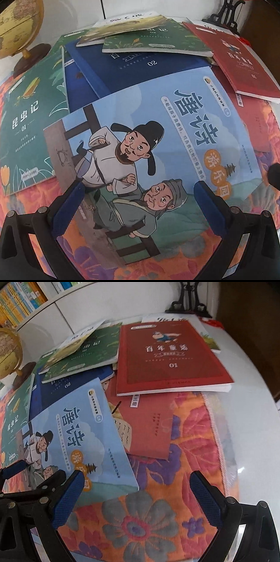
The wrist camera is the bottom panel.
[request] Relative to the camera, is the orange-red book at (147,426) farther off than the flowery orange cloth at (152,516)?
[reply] yes
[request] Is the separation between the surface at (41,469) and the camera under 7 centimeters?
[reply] no
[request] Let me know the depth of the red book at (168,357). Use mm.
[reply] about 181 millimeters
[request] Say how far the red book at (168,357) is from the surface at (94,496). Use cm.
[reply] about 21.5 centimeters
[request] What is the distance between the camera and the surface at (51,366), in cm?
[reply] about 22.9 centimeters
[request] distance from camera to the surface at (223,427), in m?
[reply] about 0.149 meters
